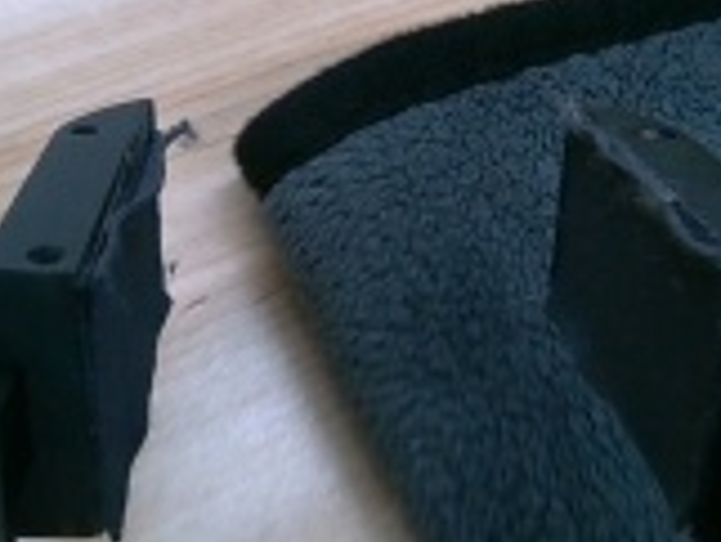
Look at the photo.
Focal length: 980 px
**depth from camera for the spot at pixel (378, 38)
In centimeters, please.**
I'd estimate 16.1 centimeters.

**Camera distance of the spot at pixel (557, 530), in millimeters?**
About 111 millimeters from the camera.

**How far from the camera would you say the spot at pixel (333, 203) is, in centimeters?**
Depth: 13.2 centimeters.

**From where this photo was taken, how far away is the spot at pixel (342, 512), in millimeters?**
Its depth is about 128 millimeters.

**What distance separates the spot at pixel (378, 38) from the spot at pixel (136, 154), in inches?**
3.1 inches

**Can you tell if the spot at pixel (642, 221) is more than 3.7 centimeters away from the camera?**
yes

